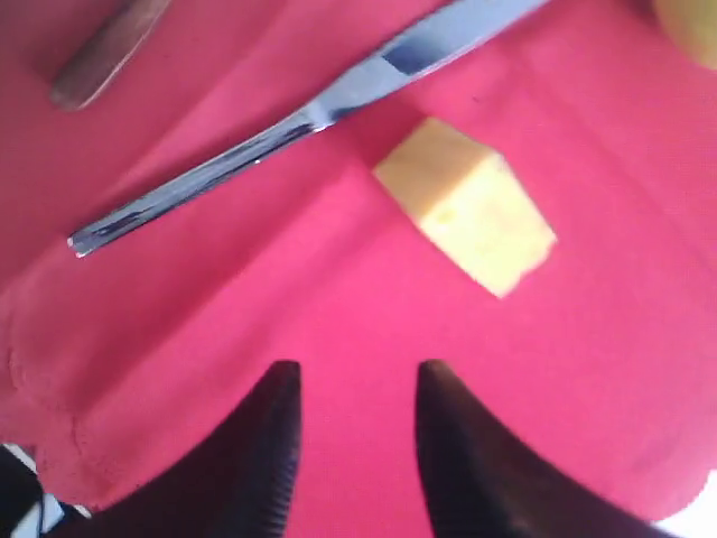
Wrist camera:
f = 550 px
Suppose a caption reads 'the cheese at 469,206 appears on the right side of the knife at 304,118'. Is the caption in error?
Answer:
No.
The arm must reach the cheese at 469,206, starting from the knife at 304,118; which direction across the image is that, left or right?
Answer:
Right.
